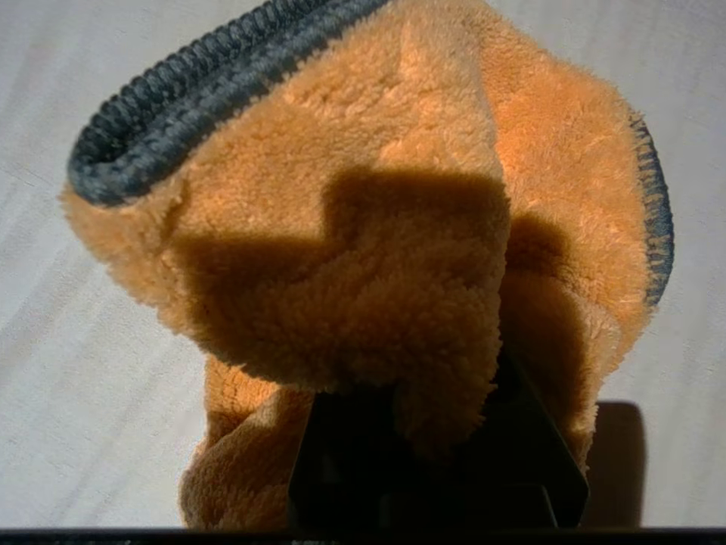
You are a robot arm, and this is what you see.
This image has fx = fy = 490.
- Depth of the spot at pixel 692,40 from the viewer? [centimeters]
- About 13.1 cm.
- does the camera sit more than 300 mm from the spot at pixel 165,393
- No.
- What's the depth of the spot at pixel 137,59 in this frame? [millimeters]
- About 142 mm.
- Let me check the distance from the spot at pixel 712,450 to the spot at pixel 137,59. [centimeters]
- About 19.2 cm.
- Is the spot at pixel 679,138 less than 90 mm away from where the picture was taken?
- No.
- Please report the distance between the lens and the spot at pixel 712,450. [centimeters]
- About 12.5 cm.
